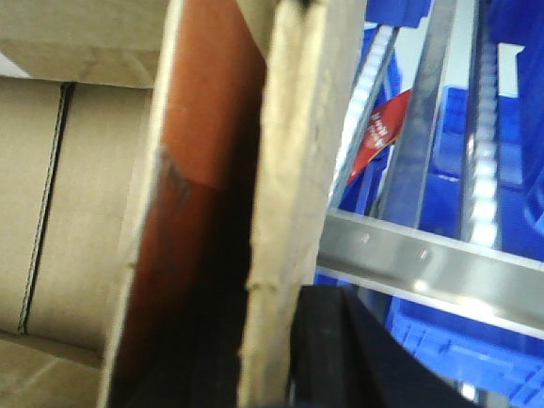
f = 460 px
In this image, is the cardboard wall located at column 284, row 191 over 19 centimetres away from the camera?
No.

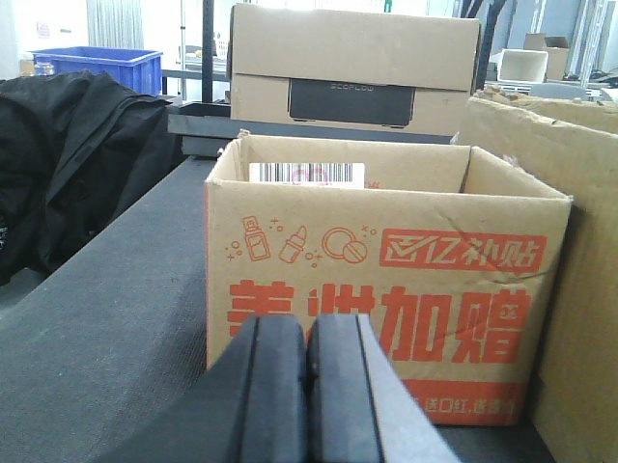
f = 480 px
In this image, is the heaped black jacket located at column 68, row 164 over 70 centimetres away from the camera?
Yes.

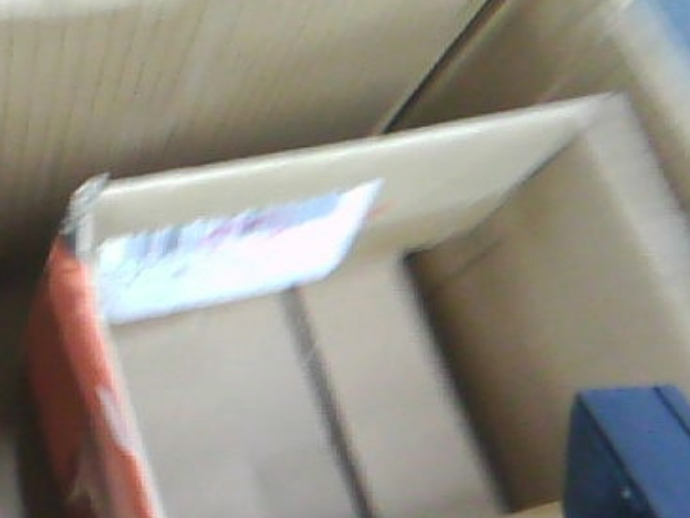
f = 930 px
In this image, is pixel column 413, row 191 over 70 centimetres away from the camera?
No.

